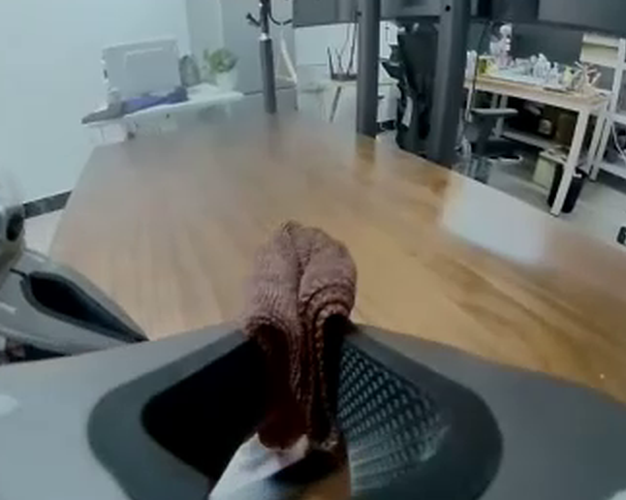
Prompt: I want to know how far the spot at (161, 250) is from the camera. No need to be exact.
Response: 1 ft

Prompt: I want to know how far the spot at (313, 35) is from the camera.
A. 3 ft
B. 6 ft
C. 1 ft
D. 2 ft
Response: B. 6 ft

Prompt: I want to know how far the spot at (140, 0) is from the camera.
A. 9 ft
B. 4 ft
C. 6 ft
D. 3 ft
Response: B. 4 ft

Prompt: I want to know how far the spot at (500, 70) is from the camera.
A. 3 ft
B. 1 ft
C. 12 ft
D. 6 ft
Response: D. 6 ft

